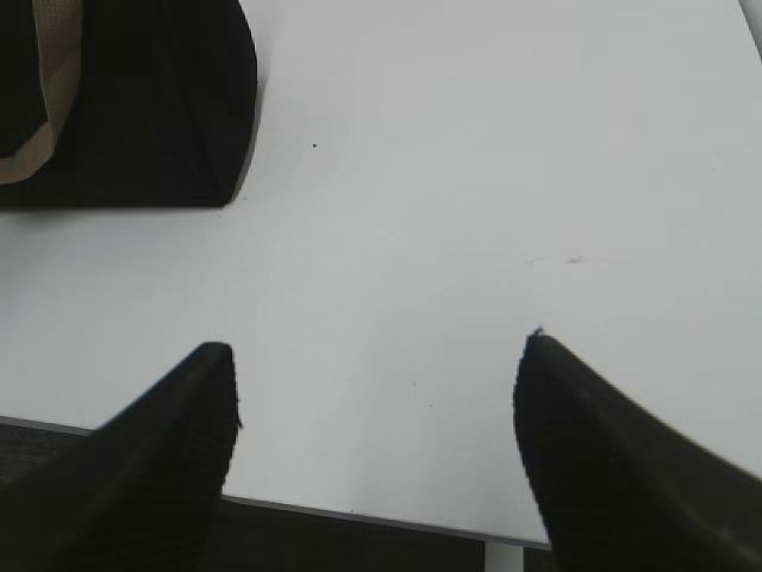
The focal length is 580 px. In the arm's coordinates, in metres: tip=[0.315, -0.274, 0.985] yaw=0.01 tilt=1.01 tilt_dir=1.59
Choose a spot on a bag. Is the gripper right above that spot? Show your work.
Bag: pixel (156, 107)
Spot straight below the gripper: (379, 546)
Error right in the picture ≈ -0.134 m
Error up in the picture ≈ 0.238 m
Picture right, in the arm's axes = (cos(yaw), sin(yaw)) = (cos(0.01), sin(0.01)) = (1.000, 0.010)
Picture up, in the arm's axes = (-sin(yaw), cos(yaw)) = (-0.010, 1.000)
Move = error right × picture right + error up × picture up = -0.134 × (1.000, 0.010) + 0.238 × (-0.010, 1.000) = (-0.136, 0.237) m
Target = tip + move = (0.315, -0.274) + (-0.136, 0.237) = (0.179, -0.037) m
Length of the move = √((-0.136)² + 0.237²) = 0.273 m
Lined up (within 0.02 m)? 0.273 ≥ 0.02, so no
